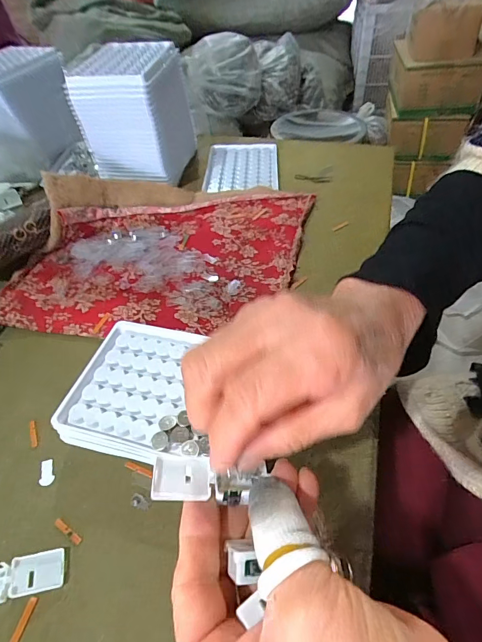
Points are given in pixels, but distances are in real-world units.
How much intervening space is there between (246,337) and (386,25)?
274.0 centimetres

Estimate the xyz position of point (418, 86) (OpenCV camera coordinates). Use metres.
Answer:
(0.651, -0.863, 1.422)

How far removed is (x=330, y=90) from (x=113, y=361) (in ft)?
7.661

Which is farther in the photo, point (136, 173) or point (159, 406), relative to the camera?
point (136, 173)

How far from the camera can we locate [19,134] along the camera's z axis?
0.509 meters

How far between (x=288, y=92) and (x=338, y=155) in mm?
1173

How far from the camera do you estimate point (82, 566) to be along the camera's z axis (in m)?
0.224

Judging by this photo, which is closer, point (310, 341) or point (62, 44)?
point (310, 341)

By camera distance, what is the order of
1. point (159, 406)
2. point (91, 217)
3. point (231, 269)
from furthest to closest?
1. point (91, 217)
2. point (231, 269)
3. point (159, 406)

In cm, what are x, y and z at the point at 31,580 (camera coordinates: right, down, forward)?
(-11.7, 14.5, 21.7)

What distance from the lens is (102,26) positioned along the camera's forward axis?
6.748 ft

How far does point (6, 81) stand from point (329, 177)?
42.0 centimetres

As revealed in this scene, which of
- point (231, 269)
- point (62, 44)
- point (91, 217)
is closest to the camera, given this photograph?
point (231, 269)

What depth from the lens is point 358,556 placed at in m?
0.218

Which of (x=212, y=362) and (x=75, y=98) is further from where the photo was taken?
(x=75, y=98)

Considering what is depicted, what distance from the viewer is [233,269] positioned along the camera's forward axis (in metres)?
0.380

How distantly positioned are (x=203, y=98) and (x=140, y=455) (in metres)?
1.542

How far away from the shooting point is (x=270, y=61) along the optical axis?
4.907 feet

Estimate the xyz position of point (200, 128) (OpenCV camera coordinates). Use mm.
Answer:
(-160, -756, 1525)

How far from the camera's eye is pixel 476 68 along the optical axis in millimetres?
1409

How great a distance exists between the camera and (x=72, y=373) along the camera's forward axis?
319 millimetres

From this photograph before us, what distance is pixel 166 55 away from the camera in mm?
463

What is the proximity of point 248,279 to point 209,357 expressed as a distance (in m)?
0.209
